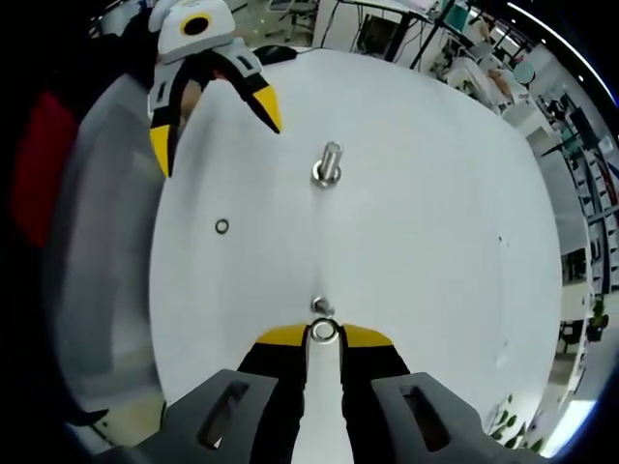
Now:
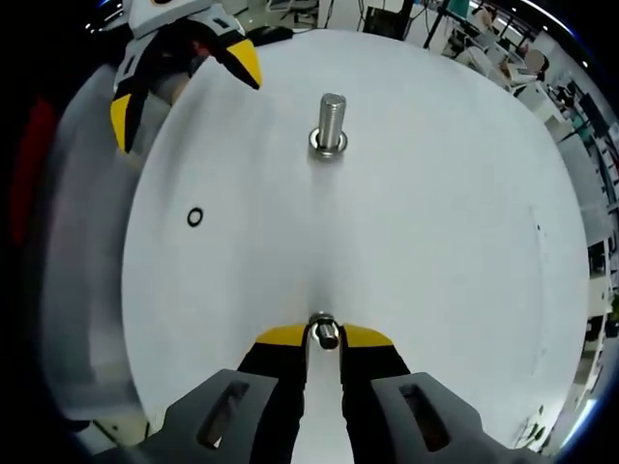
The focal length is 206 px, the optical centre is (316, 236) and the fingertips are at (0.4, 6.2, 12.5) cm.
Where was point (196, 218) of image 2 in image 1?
[223, 227]
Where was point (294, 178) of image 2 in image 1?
[300, 200]
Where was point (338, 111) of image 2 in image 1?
[336, 156]
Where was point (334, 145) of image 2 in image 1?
[330, 177]
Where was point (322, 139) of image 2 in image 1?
[322, 171]
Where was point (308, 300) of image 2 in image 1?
[308, 302]
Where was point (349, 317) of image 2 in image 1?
[346, 317]
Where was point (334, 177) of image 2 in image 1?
[330, 200]
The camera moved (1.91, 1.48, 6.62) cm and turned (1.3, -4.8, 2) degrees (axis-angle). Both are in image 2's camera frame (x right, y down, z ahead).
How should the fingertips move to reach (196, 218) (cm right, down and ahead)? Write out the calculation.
Match in image 1: (223, 227)
Lens distortion: too large to triangulate
Depth by eye ~ 16.9 cm
Right of the camera ~ -11.3 cm
Down from the camera ~ -1.7 cm
From the fingertips = (right, down, depth) - fingertips = (-11.3, -1.7, 16.9) - (0.4, 6.2, 12.5) = (-11.7, -7.9, 4.4) cm
Is that point where the fingertips would close? no
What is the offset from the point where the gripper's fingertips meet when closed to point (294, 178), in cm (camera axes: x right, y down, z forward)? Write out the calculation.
Match in image 1: (300, 200)
Lens distortion: small
Without the rotation = (300, 200) rotated by (-1.3, 4.8, -2) degrees = (316, 205)
Shift in y = 205 - 178 = 27 px
Pixels from centre = 205 - 236 = -31 px
Depth = (focal length * move down - pixels from centre * move ahead) / shift = (206 * 1.48 - (-31) * 6.62) / 27 = (304.88 - (-205.22)) / 27 = 510.1 / 27 = 18.9 cm
Right of the camera ~ -2.1 cm
Down from the camera ~ -5.5 cm
From the fingertips = (right, down, depth) - fingertips = (-2.1, -5.5, 18.9) - (0.4, 6.2, 12.5) = (-2.5, -11.7, 6.4) cm
Is that point where the fingertips would close? no
